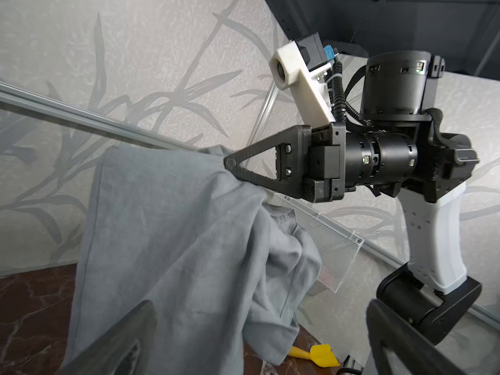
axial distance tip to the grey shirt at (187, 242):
6.9 cm
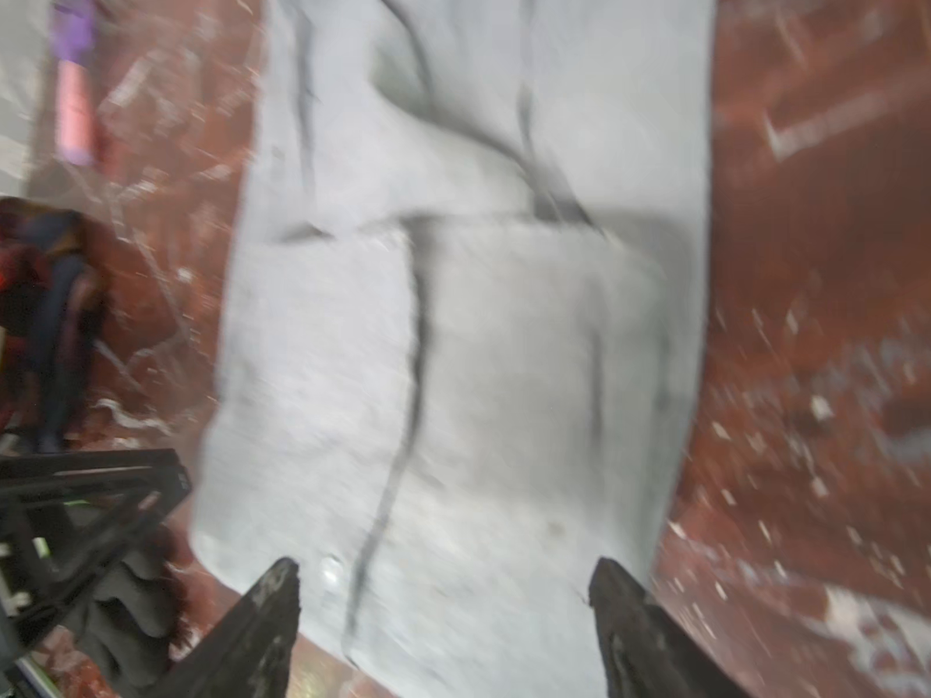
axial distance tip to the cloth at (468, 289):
9.4 cm
